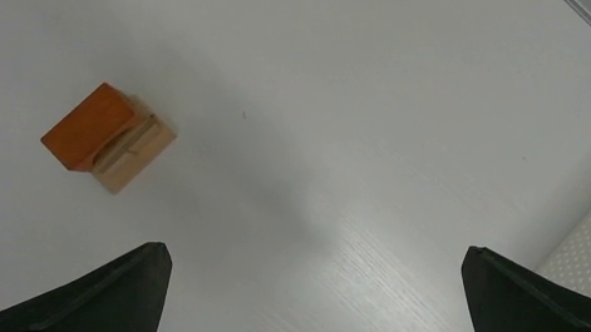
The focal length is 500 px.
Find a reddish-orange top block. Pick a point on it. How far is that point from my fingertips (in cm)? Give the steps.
Where the fingertips would meet: at (312, 258), depth: about 14.9 cm
Reddish-orange top block: at (104, 114), depth: about 33.6 cm
Ahead = object depth - fingertip depth = 33.6 - 14.9 = 18.7 cm
Right of the fingertips: about -14.6 cm
Down from the fingertips: about -7.1 cm
Straight-line distance = sqrt(ahead^2 + right^2 + down^2) = sqrt(18.7^2 + (-14.6)^2 + (-7.1)^2) = 24.8 cm
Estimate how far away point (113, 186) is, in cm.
42.6
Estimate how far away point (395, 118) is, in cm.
45.4
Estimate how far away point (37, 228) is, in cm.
43.0
